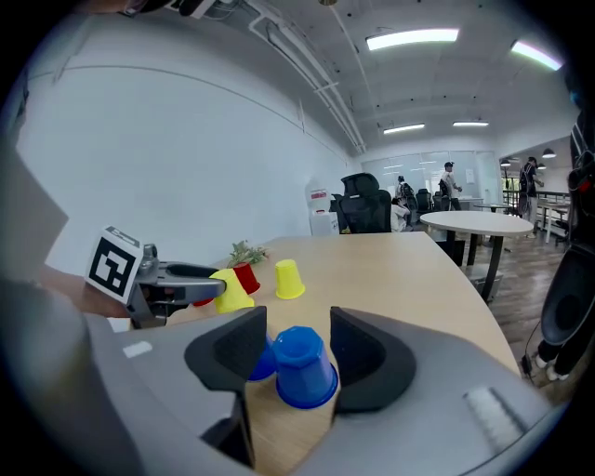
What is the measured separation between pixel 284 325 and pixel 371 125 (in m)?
5.691

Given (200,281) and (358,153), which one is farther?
(358,153)

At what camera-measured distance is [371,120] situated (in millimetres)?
3433

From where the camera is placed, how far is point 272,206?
1.278 meters

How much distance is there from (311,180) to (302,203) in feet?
1.059

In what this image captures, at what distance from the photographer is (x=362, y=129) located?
383.2 centimetres

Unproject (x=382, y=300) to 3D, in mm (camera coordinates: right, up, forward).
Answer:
(171, -125, 244)

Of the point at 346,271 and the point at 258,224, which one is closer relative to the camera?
the point at 346,271

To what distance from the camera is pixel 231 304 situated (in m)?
0.208

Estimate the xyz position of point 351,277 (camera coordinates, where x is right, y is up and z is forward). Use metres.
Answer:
(0.147, -0.105, 0.359)

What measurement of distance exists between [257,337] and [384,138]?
5.752m

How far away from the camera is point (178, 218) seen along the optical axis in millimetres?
642

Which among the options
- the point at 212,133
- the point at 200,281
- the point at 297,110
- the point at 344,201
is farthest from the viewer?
the point at 297,110

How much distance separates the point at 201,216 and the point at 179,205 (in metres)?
0.140

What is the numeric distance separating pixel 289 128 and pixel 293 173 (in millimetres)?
641

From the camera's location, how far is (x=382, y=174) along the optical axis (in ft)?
13.705

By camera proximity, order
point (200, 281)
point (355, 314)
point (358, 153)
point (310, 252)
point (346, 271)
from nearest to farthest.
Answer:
point (355, 314) → point (200, 281) → point (346, 271) → point (310, 252) → point (358, 153)

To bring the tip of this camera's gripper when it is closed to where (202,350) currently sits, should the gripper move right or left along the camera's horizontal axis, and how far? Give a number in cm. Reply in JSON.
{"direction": "left", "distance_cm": 3.6}

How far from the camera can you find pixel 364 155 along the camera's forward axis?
14.065ft

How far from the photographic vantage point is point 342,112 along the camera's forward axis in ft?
7.094

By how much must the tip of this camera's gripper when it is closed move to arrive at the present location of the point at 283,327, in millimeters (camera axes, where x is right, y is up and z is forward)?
(-19, -107, 121)

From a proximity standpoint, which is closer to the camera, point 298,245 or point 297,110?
point 298,245

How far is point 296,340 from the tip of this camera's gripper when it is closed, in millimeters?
44

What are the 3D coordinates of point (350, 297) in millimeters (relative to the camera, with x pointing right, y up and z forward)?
(114, -127, 282)

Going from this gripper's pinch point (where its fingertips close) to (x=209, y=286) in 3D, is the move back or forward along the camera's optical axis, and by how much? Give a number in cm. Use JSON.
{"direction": "forward", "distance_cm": 6.9}

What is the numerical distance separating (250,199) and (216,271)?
93.2 centimetres

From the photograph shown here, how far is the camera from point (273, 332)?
219 mm
